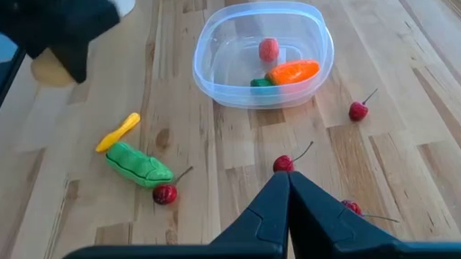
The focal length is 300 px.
Taking x as the pixel column, increasing rightward, which object would argmin over x return: the orange toy carrot or the red cherry at (165, 190)?
The red cherry
Which side edge of the image does the orange toy carrot fail to be nearer to than the red cherry at (165, 190), right or left?
Left
If you cropped rows off the bottom of the photo one at a time, which of the orange toy carrot or the green pepper at (137, 167) would disappear first?
The green pepper
